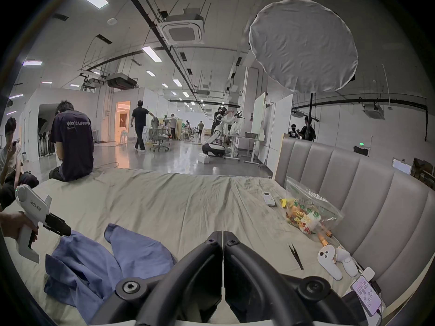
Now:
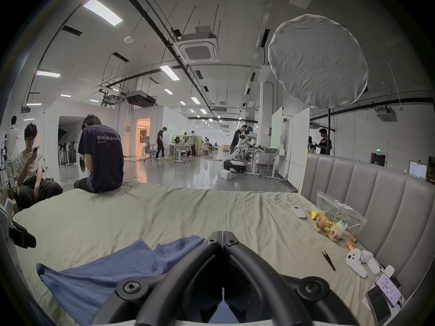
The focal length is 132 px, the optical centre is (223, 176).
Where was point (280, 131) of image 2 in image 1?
[261, 116]
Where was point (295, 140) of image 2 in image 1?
[276, 126]
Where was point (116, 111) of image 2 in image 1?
[96, 95]
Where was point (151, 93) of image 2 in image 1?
[132, 75]
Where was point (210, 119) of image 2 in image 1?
[192, 102]
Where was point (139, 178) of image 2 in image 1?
[116, 163]
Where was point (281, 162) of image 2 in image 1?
[261, 147]
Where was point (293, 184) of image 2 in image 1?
[272, 169]
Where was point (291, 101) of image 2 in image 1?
[276, 89]
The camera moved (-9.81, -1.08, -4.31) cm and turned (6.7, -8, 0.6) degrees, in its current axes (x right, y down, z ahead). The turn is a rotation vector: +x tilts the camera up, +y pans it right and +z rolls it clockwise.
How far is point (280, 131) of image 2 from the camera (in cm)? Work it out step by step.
Match in image 1: (261, 116)
Lens distortion: too large to triangulate
Estimated depth ≈ 352.4 cm
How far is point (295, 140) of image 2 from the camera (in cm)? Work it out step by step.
Match in image 1: (276, 126)
Lens distortion: too large to triangulate
Estimated depth ≈ 277.8 cm
